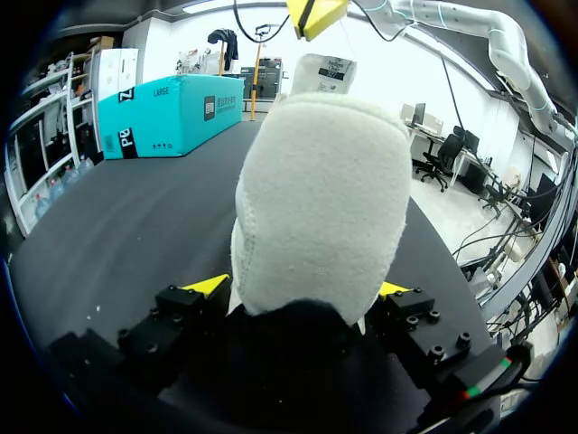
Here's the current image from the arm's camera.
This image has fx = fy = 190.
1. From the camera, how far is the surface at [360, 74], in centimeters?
Approx. 234.8 cm
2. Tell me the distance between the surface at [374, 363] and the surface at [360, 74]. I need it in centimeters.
Approx. 336.3 cm
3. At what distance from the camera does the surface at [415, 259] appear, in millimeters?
Approx. 163 mm
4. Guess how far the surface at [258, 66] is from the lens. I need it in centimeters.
Approx. 202.3 cm
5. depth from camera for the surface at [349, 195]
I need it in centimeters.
Approx. 4.7 cm
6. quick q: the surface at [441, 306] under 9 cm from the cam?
No
